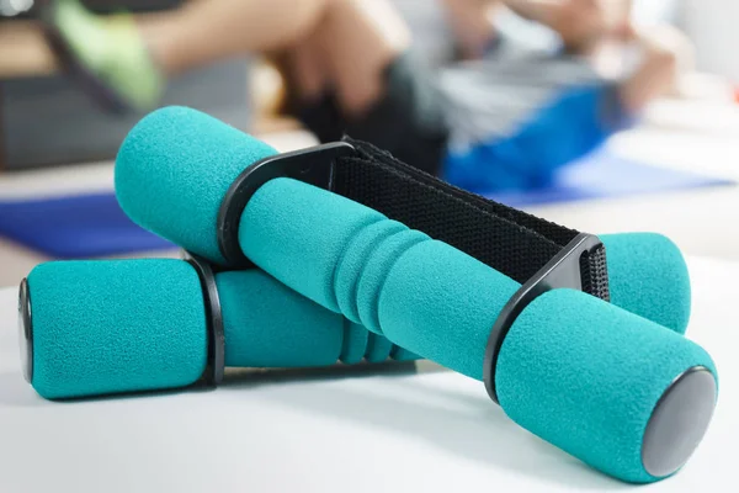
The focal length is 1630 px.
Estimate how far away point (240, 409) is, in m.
0.648
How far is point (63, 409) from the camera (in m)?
0.647
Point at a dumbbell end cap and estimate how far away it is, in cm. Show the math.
Position in the image: (679, 422)
Endpoints: (652, 475), (706, 367)
Size in the image = √((706 - 652)² + (475 - 367)²) = 121 px
Actual size ≈ 4.2 cm
Distance = focal length · actual size / size in the image = 1630 · 4.2 / 121 = 56.6 cm
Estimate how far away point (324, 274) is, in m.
0.649
